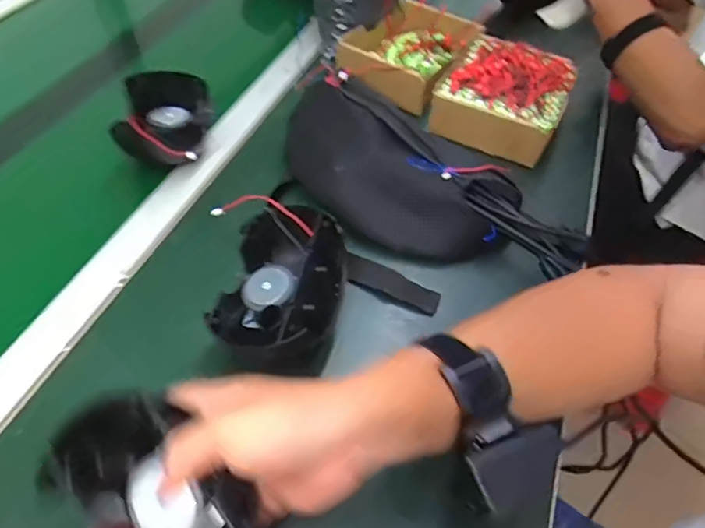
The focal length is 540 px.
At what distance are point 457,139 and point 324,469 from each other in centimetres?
44.7

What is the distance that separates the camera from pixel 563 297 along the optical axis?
1.140 ft

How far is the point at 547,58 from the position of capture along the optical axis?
24.61 inches

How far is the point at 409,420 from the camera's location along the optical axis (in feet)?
0.995

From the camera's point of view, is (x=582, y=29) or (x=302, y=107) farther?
(x=582, y=29)

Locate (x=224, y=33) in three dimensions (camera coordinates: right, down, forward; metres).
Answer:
(-0.222, -0.400, 0.936)

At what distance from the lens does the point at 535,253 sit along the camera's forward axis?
0.509 m

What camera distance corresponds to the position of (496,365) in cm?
31.9

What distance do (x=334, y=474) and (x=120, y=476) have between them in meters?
0.137

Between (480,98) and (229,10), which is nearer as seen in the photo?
(480,98)

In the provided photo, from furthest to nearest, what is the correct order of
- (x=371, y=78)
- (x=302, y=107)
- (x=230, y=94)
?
(x=230, y=94) → (x=371, y=78) → (x=302, y=107)

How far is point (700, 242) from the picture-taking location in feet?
2.578

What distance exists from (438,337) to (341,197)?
23.1cm

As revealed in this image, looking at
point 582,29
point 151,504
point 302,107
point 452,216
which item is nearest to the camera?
point 151,504

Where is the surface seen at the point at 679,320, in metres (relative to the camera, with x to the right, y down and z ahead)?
(0.207, 0.036, 0.341)

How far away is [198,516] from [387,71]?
0.512 m

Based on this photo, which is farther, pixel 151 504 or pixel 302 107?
pixel 302 107

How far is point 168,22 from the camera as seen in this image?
102.8 centimetres

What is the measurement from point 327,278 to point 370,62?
1.051 ft

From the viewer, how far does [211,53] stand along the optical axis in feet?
3.092

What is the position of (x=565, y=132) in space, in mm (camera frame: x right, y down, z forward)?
(243, -151, 615)

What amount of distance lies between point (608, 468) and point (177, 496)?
467 mm

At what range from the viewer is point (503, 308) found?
34.9cm
